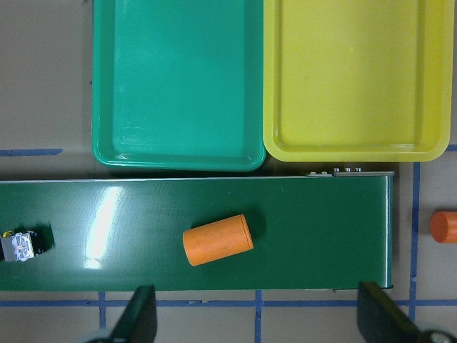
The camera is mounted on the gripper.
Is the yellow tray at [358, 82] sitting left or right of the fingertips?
Right, I think.
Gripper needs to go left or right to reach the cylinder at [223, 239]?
Easy: left.
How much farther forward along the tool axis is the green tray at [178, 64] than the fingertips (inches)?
14.0 in forward.
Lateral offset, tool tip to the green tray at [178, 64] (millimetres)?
Estimate: 90 mm left.
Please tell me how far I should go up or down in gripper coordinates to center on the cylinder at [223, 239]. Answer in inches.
Go 2.0 in down.
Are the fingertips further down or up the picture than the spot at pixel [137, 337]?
The fingertips are further up in the picture.
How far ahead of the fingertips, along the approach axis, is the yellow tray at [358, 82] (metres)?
0.350 m from the fingertips.
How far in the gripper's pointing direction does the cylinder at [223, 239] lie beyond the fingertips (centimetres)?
Estimated 25.7 cm.
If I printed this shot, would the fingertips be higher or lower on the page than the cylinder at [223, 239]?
In the shot, the fingertips appear lower than the cylinder at [223, 239].
